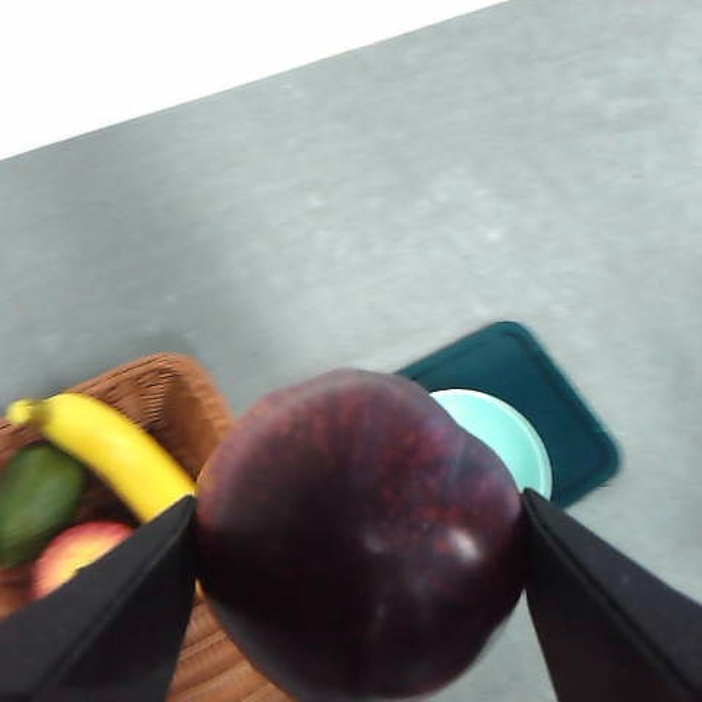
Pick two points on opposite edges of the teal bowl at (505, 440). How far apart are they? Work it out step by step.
Real size ≈ 9.5 cm
Edges: (462, 389), (552, 486)
Size in pixels = √((552 - 462)² + (486 - 389)²) = 132 px
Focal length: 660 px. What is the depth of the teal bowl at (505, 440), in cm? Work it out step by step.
Distance from the camera = focal length · real size / size in pixels = 660 · 9.5 / 132 = 47.5 cm
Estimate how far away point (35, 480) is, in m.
0.432
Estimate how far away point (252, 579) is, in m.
0.102
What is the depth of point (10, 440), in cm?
45.2
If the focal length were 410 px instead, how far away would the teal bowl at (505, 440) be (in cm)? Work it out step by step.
Distance from the camera = focal length · real size / size in pixels = 410 · 9.5 / 132 = 29.5 cm
